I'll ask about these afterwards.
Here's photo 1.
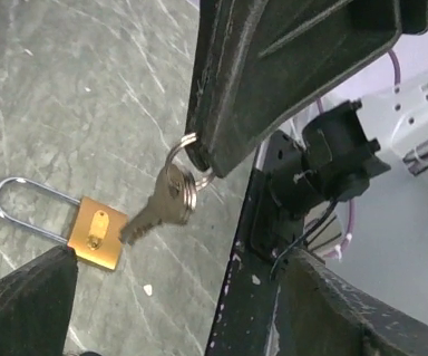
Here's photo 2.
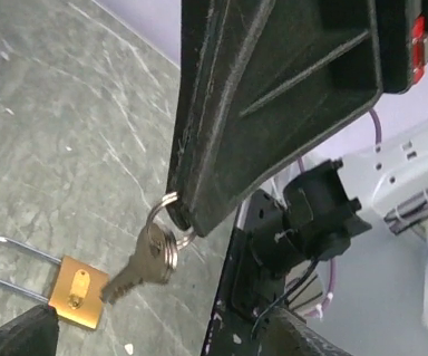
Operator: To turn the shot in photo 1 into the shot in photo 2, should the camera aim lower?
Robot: No.
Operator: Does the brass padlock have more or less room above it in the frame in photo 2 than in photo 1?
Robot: More.
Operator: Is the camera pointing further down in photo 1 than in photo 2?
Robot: Yes.
